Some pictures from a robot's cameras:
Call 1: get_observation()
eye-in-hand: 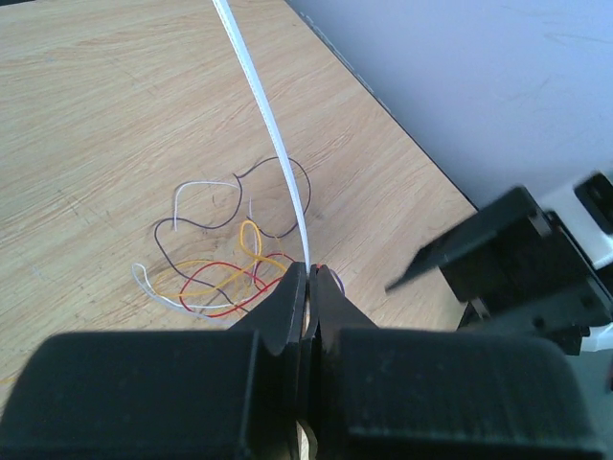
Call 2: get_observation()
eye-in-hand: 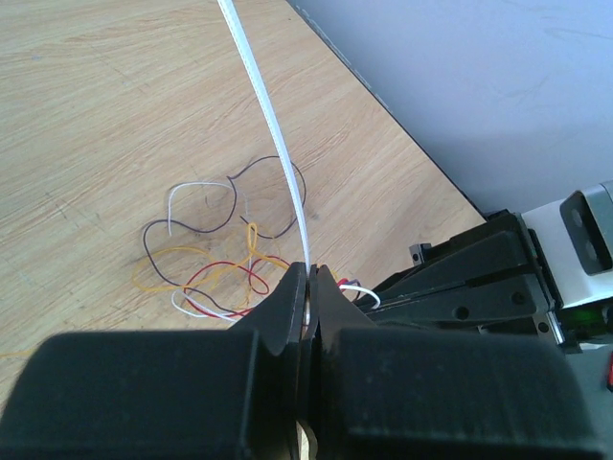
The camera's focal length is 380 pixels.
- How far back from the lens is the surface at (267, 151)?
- Depth: 0.529 m.
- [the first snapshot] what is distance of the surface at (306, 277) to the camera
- Roughly 0.124 m from the viewpoint.
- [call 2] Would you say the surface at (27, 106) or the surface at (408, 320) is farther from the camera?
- My answer is the surface at (27, 106).
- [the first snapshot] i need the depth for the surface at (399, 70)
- Around 0.739 m.
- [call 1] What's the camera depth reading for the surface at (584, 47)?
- It's 0.563 m away.
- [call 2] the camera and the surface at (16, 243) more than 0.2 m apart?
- Yep
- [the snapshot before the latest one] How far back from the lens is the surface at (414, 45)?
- 0.697 m.
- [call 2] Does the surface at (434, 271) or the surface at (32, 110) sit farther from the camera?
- The surface at (32, 110) is the farther one.
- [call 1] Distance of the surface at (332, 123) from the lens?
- 0.628 m from the camera.
